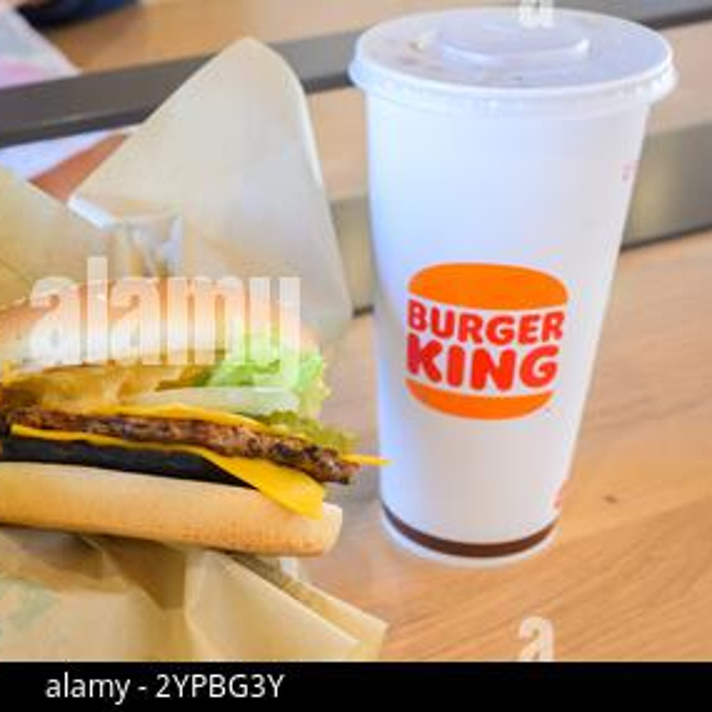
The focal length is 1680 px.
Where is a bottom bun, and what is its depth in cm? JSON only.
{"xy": [141, 508], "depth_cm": 45.6}
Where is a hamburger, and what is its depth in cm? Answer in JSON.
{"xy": [148, 420], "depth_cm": 46.3}
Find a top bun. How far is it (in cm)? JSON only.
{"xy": [113, 328], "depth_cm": 46.5}
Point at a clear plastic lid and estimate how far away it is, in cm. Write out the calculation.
Position in the image: (515, 63)
Opposite edges: (353, 61), (673, 68)
Size in the image = sqrt((673 - 353)**2 + (68 - 61)**2) = 320 px
Actual size ~ 9.2 cm
Distance from the camera = focal length * actual size / size in the image = 1680 * 9.2 / 320 = 48.3 cm
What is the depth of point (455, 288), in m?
0.497
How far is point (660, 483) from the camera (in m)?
0.562
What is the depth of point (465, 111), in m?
0.470
